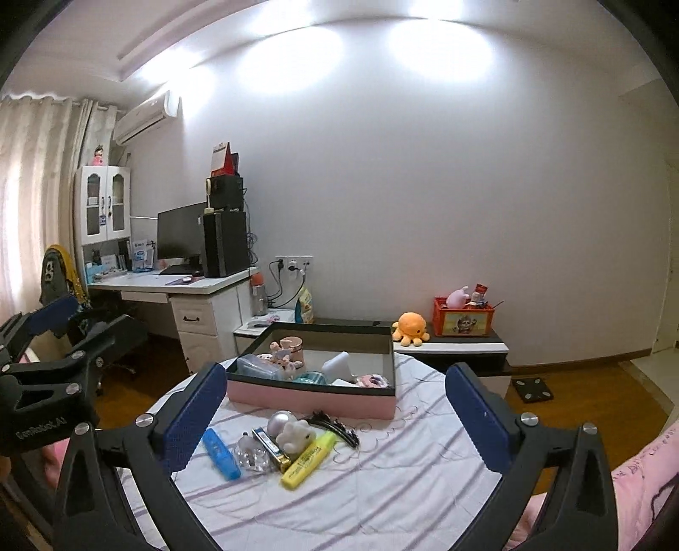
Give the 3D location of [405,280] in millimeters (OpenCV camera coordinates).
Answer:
(424, -61, 1508)

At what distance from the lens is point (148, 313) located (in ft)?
6.947

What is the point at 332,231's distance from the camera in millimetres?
1528

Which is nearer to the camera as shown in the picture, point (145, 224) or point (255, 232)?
point (255, 232)

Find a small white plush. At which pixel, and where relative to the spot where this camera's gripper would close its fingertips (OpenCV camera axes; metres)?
[295,435], offset (-0.049, 0.145, 0.163)

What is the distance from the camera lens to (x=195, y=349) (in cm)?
129.2

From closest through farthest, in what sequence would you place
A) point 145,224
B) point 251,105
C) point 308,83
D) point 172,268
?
1. point 308,83
2. point 251,105
3. point 172,268
4. point 145,224

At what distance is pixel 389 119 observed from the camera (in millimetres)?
1286

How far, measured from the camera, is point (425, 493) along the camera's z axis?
0.717ft

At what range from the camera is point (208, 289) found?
1182 millimetres

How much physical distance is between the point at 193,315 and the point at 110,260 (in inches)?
60.51

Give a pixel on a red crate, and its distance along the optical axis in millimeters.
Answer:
(465,320), 1276 millimeters

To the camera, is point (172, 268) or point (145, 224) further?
point (145, 224)

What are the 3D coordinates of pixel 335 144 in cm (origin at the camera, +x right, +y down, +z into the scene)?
(1.2, -87.1, 139.1)

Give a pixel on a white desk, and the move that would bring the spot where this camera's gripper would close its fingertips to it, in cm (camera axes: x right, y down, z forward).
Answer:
(178,284), offset (-86.0, -7.0, 114.3)

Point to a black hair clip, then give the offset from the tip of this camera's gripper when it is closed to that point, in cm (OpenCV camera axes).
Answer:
(335,426), offset (0.2, 15.9, 21.2)

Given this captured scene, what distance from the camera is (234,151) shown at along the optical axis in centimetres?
152.1

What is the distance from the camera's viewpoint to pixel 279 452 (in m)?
0.285

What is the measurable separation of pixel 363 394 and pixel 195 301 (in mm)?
1129

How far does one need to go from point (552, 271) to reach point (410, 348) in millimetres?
1152

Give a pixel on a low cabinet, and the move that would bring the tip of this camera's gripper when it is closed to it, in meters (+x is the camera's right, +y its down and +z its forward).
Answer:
(458, 346), offset (0.631, 0.244, 1.071)

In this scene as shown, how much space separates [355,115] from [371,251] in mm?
850
